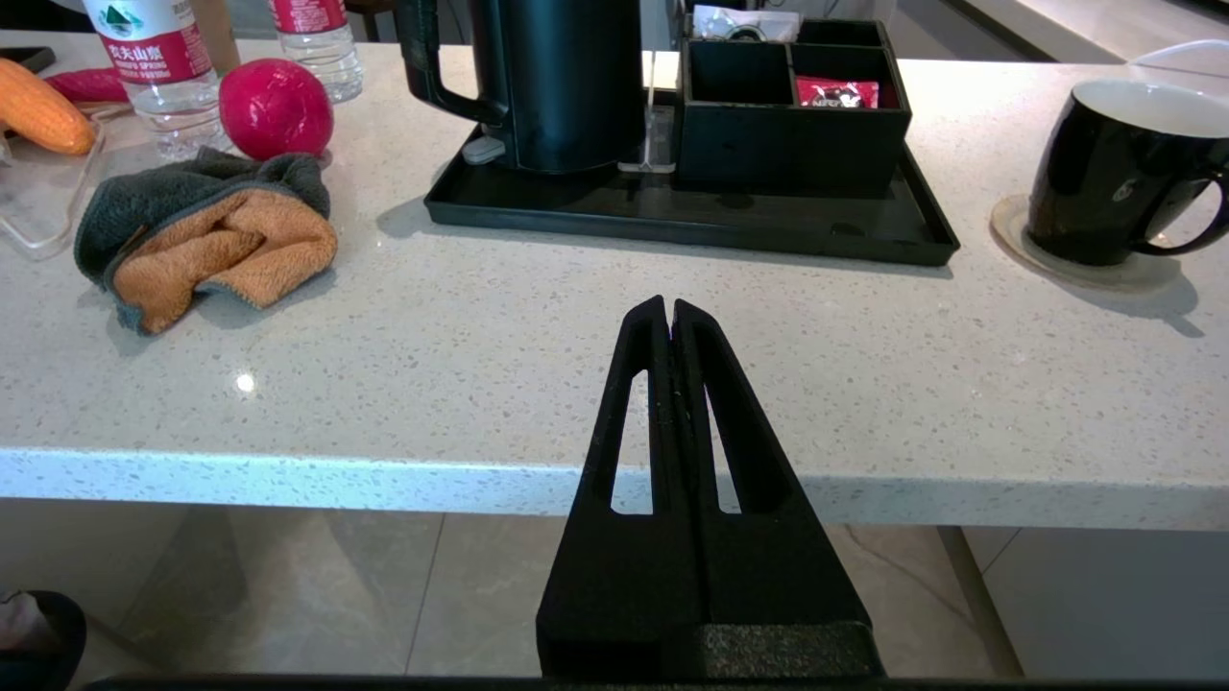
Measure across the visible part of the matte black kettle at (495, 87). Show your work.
Physical size: about 16.8 cm
Opposite edges: (409, 87), (642, 87)
Size in the image = 642 - 409 = 233 px
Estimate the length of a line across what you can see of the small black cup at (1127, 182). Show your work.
Physical size: about 11.7 cm
Opposite edges: (1127, 81), (1127, 257)
Size in the image = 257 - 81 = 176 px
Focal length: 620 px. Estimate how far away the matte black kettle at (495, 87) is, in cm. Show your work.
Distance from the camera = focal length * physical size / size in the image = 620 * 16.8 / 233 = 44.7 cm
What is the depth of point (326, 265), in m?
0.374
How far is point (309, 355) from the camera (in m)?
0.341
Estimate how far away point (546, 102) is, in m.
0.444
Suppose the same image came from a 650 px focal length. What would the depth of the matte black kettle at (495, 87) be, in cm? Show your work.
Distance from the camera = focal length * physical size / size in the image = 650 * 16.8 / 233 = 46.9 cm
